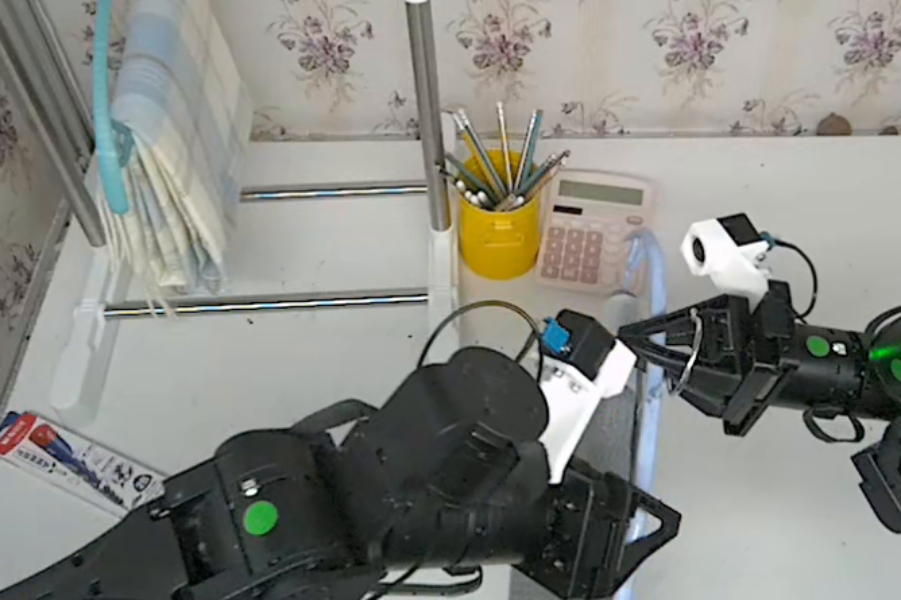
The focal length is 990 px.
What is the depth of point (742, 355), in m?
0.618
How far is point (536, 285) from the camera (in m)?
1.084
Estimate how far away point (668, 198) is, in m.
1.168
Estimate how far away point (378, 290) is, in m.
1.056
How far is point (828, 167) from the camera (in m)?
1.219
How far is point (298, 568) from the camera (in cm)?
42.2
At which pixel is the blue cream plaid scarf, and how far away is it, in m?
(182, 127), 0.849 m
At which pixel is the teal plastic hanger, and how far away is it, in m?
(119, 140), 0.775 m
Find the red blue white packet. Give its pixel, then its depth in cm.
(39, 446), 94.7 cm
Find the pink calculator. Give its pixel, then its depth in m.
(587, 217), 1.125 m
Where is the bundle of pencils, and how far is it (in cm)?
(501, 173), 107.0 cm
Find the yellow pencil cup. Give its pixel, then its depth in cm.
(492, 244), 103.5 cm
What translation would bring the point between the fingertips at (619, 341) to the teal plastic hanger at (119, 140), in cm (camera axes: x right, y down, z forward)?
-38.0, -14.3, 13.6
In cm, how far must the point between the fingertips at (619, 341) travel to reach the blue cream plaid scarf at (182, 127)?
44.3
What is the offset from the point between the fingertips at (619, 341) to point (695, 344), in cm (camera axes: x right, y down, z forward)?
5.4, 0.5, 3.1
